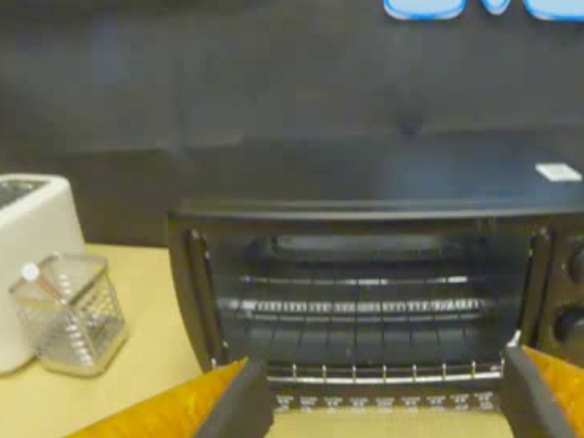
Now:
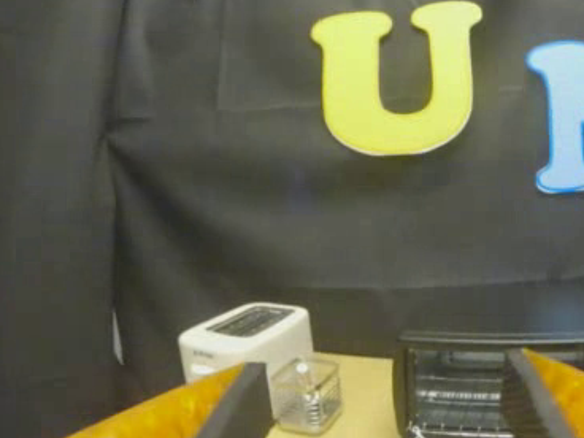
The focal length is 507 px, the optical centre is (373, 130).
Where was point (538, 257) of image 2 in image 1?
[382, 108]
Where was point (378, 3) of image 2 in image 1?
out of view
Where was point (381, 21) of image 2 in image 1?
out of view
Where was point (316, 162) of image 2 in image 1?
out of view
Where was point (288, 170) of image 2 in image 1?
out of view
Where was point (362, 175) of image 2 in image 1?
out of view
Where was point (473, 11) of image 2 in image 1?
out of view
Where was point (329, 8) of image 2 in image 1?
out of view
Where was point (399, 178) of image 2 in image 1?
out of view
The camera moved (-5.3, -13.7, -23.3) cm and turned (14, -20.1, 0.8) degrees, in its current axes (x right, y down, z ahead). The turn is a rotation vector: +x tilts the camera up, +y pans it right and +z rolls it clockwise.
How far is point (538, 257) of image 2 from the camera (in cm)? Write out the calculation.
In image 1: (382, 108)
Lens distortion: too large to triangulate
Depth by eye: about 88.1 cm
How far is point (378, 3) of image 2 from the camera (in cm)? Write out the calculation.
In image 1: out of view, so can't triangulate
Depth by eye: about 104.8 cm
